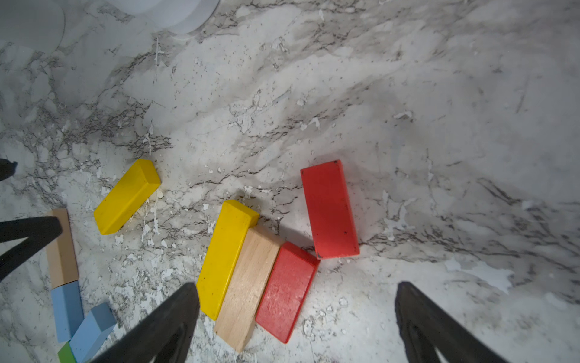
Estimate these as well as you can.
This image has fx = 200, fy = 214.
Of the long yellow bar seen at x=238, y=218 and the red bar seen at x=335, y=237, the one with less distance to the fingertips is the red bar.
